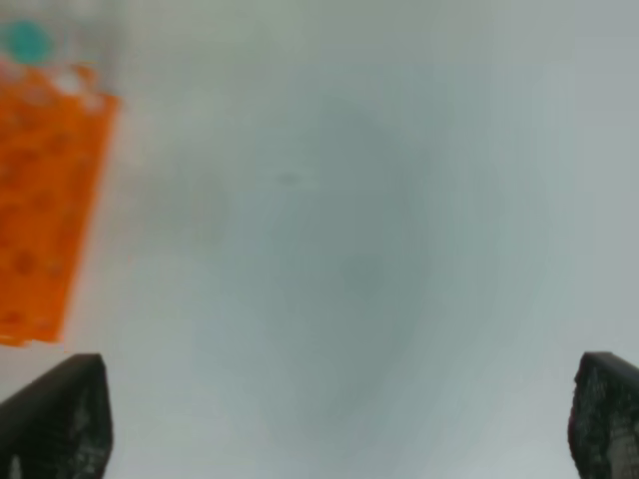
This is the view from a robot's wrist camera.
Of the two, the spot at (283, 215) and the spot at (73, 410), the one nearest the camera is the spot at (73, 410).
The 3D distance between the spot at (73, 410) and the spot at (556, 285) comes to 38 centimetres.
The direct distance between the spot at (283, 215) and the spot at (508, 242) works out to 16 centimetres.
Looking through the camera, the spot at (388, 114) is about 44 centimetres away.
The depth of the spot at (179, 144) is 43 centimetres.
The spot at (179, 144) and the spot at (144, 238) are 7 centimetres apart.
